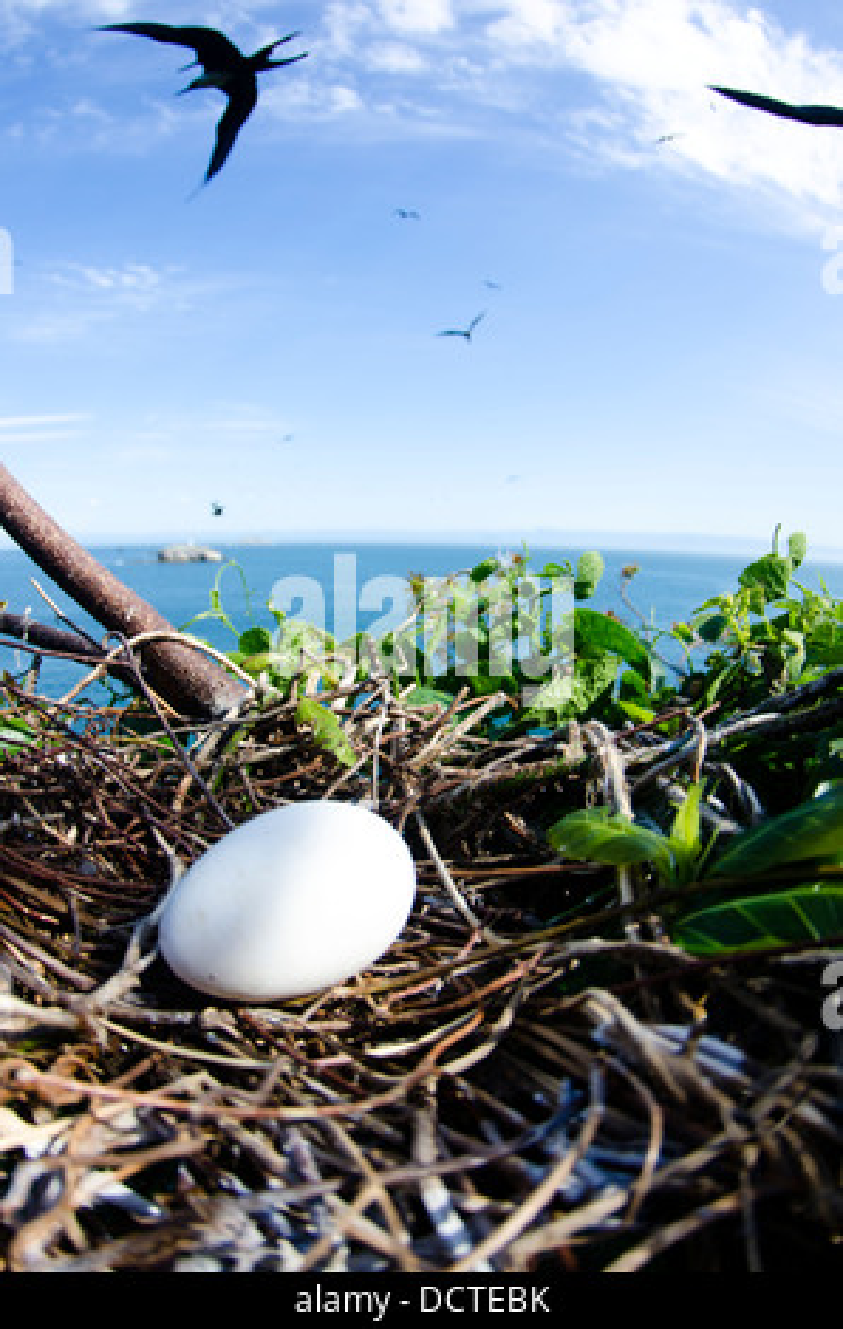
Prompt: I'm curious how long the white egg is.
Response: 6.5 cm

Prompt: I'd like to know the width of the white egg.
Response: 4.5 cm

Prompt: From where this photo was taken, how far away is the white egg?
Response: 24.8 cm

